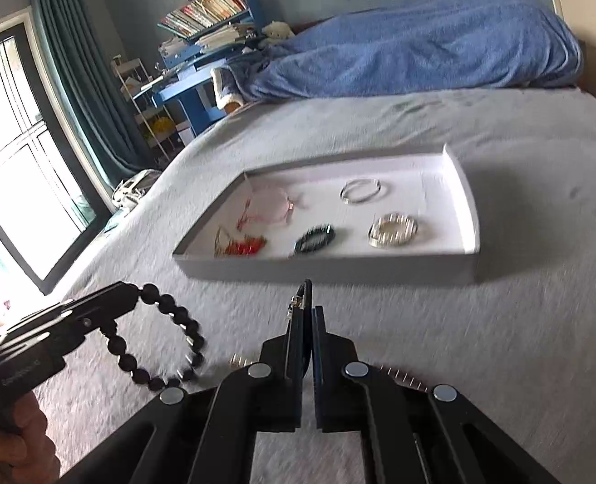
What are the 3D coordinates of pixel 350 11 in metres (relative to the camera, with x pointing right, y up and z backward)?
(0.298, 1.373, -1.216)

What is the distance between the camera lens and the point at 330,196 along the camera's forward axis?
342 millimetres

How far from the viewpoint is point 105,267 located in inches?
15.67

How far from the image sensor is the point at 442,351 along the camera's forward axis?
0.155 metres

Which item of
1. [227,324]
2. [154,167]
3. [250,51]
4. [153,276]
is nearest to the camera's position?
[227,324]

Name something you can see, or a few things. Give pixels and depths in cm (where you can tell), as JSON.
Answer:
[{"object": "dark bracelet", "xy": [315, 239]}, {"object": "tray", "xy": [353, 271], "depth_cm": 21.0}, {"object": "pearl bracelet", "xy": [391, 230]}, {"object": "pearl clip", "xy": [402, 378]}, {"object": "black hair tie", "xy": [303, 288]}, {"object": "silver bangle", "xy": [359, 189]}]

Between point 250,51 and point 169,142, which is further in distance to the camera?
point 169,142

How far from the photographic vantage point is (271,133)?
66.9 centimetres

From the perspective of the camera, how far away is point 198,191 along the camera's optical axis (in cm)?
51.4

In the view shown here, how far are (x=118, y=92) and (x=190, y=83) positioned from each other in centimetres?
78.3

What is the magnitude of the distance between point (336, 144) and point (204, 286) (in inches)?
13.53

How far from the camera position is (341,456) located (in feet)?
0.409

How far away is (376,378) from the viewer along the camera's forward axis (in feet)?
0.231

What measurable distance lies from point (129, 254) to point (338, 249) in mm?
352

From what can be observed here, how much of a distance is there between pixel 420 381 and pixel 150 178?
5.853 ft

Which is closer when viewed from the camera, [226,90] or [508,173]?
[508,173]

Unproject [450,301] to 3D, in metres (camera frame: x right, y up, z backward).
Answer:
(0.113, -0.044, -0.181)

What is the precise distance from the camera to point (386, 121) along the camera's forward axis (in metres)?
0.505
